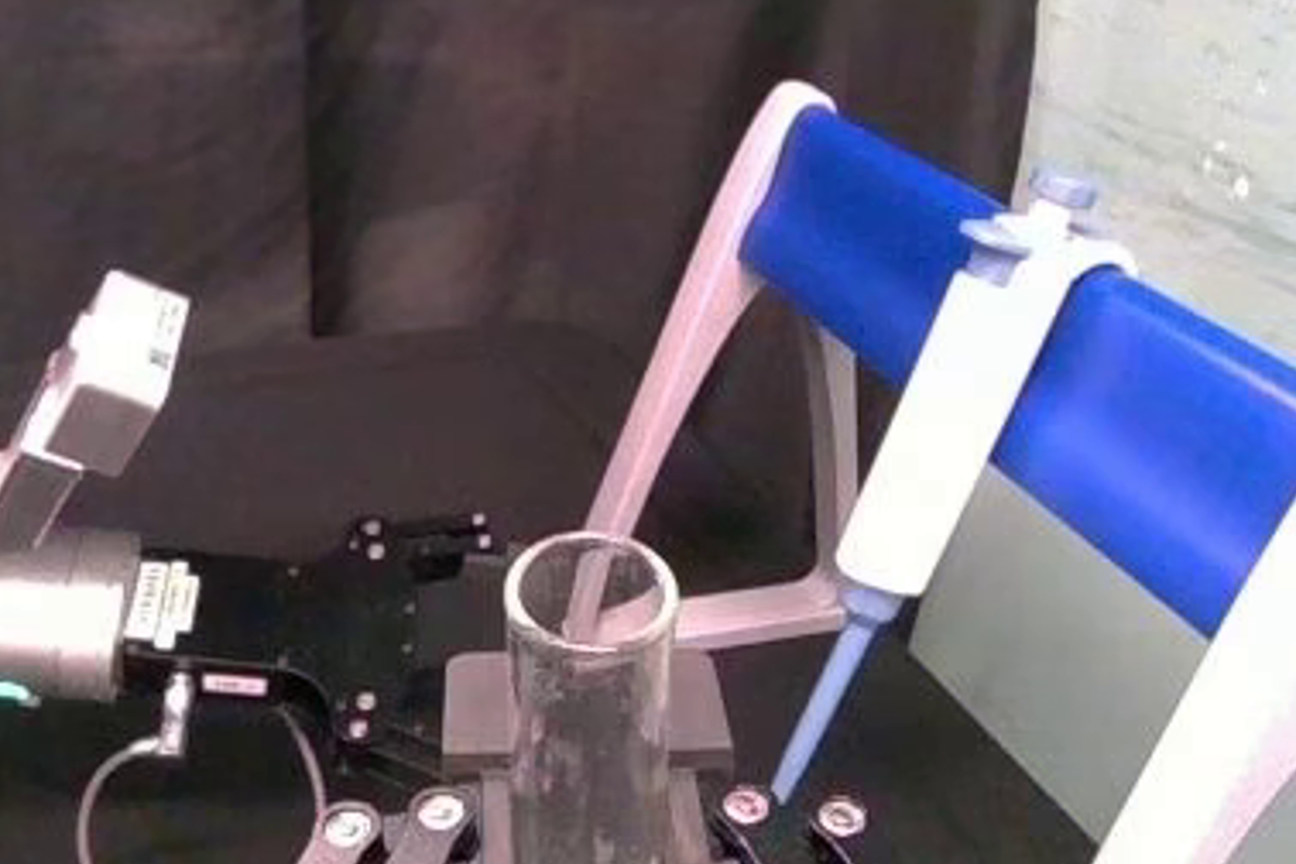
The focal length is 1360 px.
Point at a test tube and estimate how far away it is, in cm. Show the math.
Location: (591, 601)
Edges: (516, 750), (666, 750)
Size in the image = 666 - 516 = 150 px
True size ≈ 1.5 cm
Distance = focal length · true size / size in the image = 1360 · 1.5 / 150 = 13.6 cm
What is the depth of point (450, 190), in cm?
91.1
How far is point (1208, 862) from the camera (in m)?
0.333
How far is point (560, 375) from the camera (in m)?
0.889
